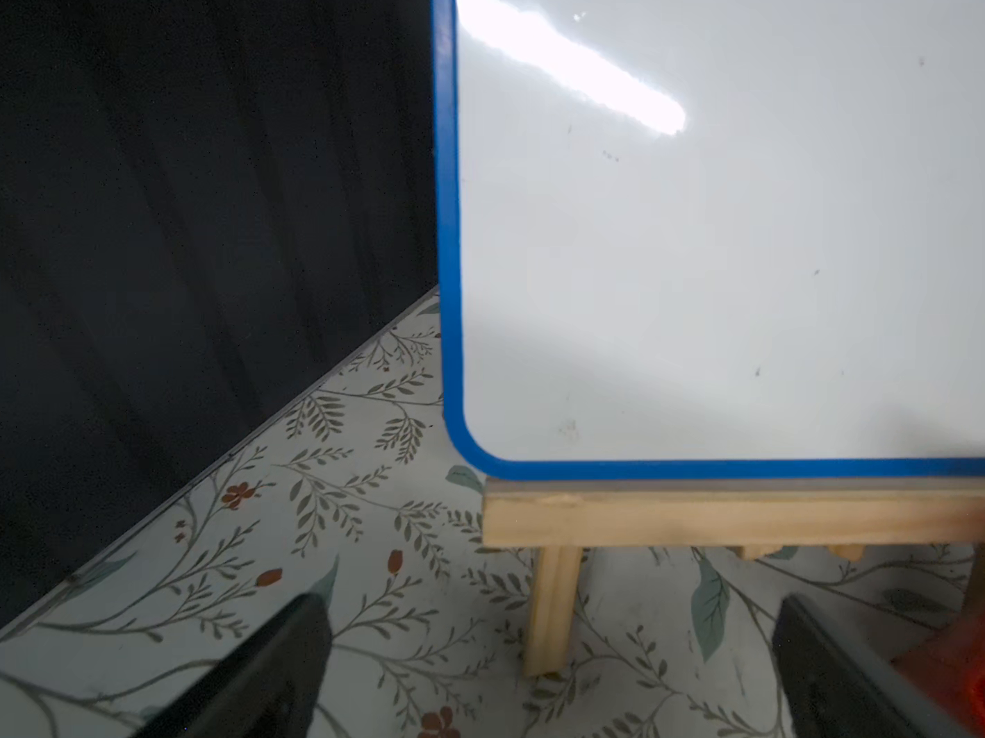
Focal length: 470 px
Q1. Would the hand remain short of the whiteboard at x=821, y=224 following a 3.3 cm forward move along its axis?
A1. yes

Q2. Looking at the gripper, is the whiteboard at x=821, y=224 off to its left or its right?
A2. right

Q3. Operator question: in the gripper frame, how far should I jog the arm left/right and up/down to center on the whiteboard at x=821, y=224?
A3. right by 7.3 cm; up by 6.0 cm

